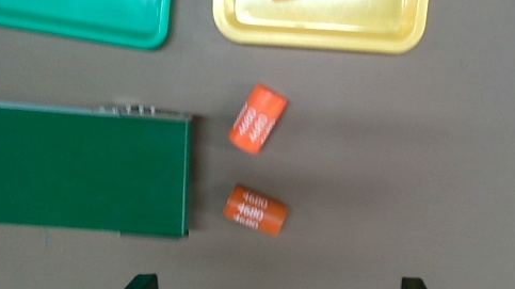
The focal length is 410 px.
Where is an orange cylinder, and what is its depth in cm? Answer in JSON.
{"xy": [259, 212], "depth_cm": 55.5}
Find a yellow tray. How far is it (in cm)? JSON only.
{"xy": [366, 12], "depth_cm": 53.6}
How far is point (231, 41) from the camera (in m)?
0.538
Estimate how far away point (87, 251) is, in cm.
59.4
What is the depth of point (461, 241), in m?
0.617
